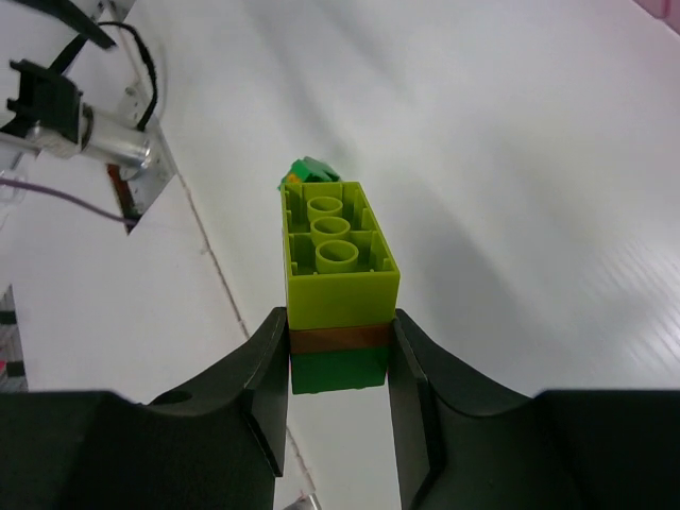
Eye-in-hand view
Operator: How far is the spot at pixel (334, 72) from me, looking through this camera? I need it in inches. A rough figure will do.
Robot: I'd estimate 16 inches.
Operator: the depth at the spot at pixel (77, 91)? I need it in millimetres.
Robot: The spot at pixel (77, 91) sits about 495 millimetres away.
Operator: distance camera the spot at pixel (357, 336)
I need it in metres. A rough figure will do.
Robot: Looks like 0.13 metres.
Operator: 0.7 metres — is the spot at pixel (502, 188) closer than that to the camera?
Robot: Yep
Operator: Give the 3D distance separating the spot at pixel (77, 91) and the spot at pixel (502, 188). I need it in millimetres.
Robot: Looks like 499 millimetres.
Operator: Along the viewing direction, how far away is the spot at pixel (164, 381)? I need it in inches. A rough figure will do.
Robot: Around 20 inches.
